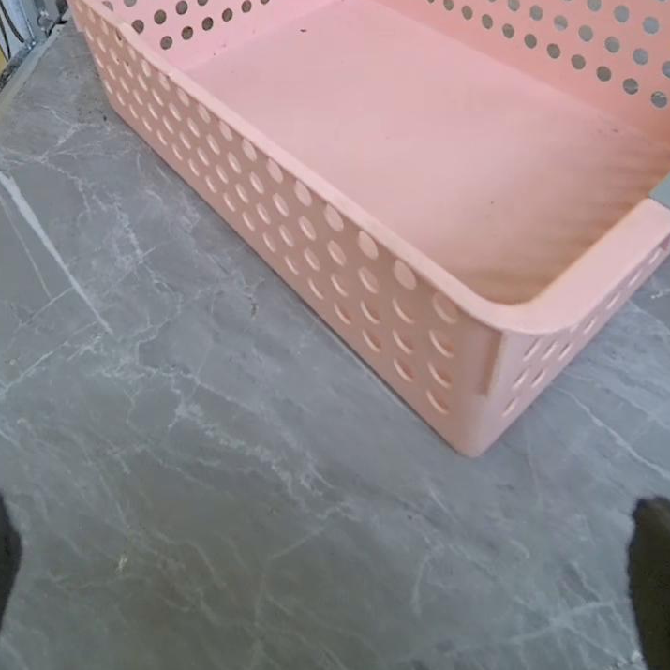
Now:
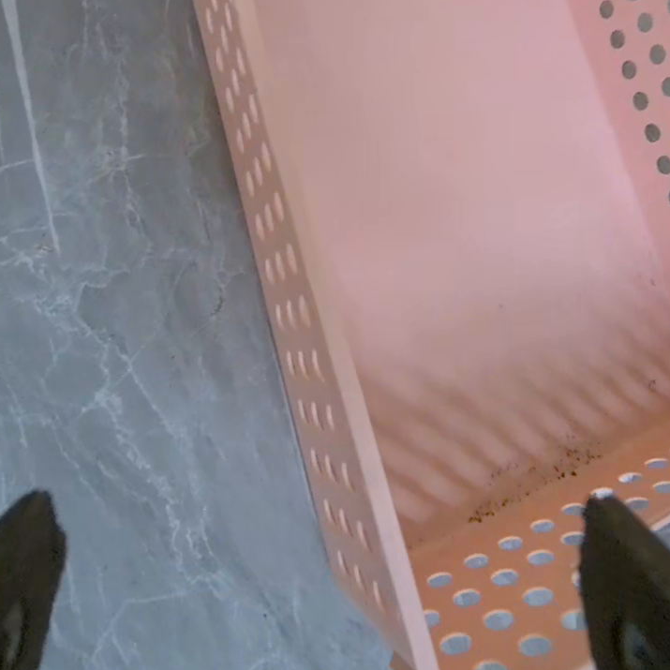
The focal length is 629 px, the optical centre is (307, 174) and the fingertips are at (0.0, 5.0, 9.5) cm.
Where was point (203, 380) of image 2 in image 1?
[264, 362]
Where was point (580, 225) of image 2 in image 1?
[521, 125]
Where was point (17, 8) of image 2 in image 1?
[34, 212]
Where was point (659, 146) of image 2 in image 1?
[564, 55]
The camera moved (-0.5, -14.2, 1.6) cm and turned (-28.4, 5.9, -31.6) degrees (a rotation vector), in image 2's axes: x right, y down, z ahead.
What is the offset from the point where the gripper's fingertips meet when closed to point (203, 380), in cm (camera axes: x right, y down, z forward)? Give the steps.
In image 1: (264, 362)
Lens distortion: small
Without the rotation = (264, 362) rotated by (28.4, -5.9, 31.6) degrees = (194, -10)
Parallax in y = -10 - 380 = -390 px
Pixels from centre = -10 - 174 = -184 px
Depth = (focal length * move down - pixels from centre * move ahead) / parallax = (629 * (-14.2) - (-184) * 1.6) / (-390) = (-8931.8 - (-294.4)) / (-390) = -8637.4 / (-390) = 22.1 cm
Right of the camera ~ -3.7 cm
Down from the camera ~ 6.8 cm
Offset = (right, down, depth) - fingertips = (-3.7, 6.8, 22.1) - (0.0, 5.0, 9.5) = (-3.7, 1.8, 12.6) cm
Between the fingers? no
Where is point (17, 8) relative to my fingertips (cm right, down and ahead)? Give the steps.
In image 1: (34, 212)
Lens distortion: small
Without the rotation = (34, 212) rotated by (28.4, -5.9, 31.6) degrees = (23, -326)
Parallax in y = -326 - 8 = -334 px
Pixels from centre = -326 - 174 = -500 px
Depth = (focal length * move down - pixels from centre * move ahead) / parallax = (629 * (-14.2) - (-500) * 1.6) / (-334) = (-8931.8 - (-800)) / (-334) = -8131.8 / (-334) = 24.3 cm
Right of the camera ~ -11.2 cm
Down from the camera ~ -6.0 cm
Offset = (right, down, depth) - fingertips = (-11.2, -6.0, 24.3) - (0.0, 5.0, 9.5) = (-11.2, -11.0, 14.8) cm
Between the fingers? no
